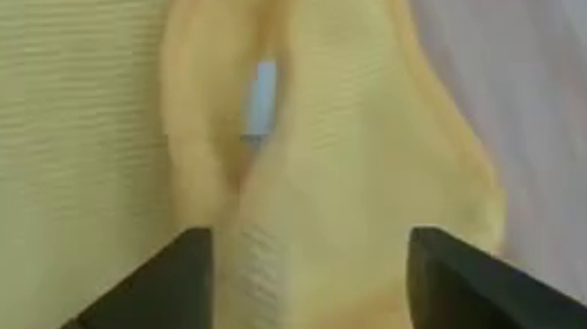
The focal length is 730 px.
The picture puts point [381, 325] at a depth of 166 millimetres.
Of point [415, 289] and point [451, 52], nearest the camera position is point [415, 289].
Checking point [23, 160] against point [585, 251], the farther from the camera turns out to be point [585, 251].
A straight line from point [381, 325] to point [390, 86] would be 55 millimetres long.
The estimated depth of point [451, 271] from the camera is 89 millimetres.
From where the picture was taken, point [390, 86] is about 172 millimetres away.
